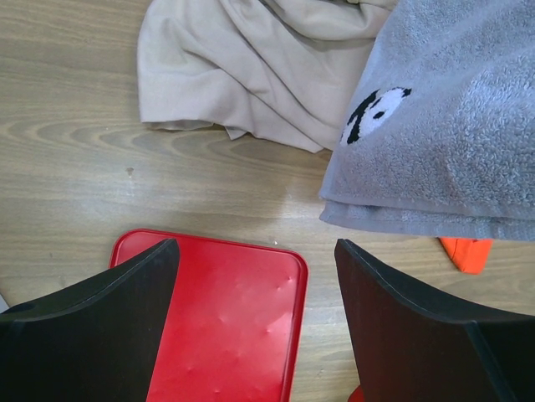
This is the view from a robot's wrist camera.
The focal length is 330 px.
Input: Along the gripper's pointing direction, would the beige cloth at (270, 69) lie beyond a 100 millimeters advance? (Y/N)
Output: Y
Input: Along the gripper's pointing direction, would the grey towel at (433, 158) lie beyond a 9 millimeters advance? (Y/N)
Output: Y
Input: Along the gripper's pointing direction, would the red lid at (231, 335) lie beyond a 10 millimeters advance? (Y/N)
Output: Y
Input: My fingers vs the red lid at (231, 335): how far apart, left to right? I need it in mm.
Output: 31 millimeters to the left
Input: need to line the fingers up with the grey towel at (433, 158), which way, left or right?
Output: Right
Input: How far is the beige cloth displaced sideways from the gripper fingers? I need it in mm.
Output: 7 millimeters to the right
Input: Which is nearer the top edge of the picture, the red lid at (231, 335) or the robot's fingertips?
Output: The robot's fingertips
